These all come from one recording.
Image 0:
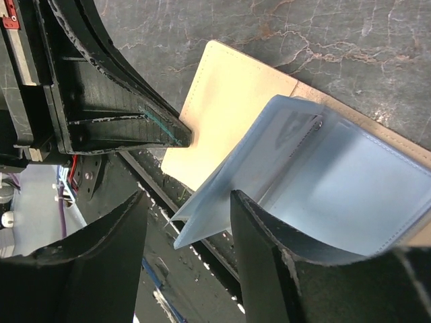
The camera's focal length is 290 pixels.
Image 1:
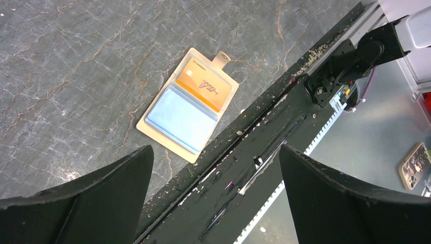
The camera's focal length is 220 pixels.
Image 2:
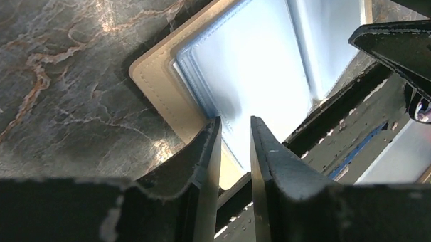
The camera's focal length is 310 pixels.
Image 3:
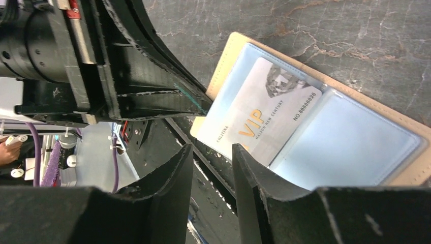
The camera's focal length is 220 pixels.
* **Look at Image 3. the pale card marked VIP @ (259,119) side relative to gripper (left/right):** right
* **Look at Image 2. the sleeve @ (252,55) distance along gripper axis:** 24 millimetres
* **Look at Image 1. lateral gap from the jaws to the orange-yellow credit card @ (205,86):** 18 millimetres to the left
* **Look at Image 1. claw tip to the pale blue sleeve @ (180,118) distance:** 191 millimetres
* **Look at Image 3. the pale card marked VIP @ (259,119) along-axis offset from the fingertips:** 33 millimetres
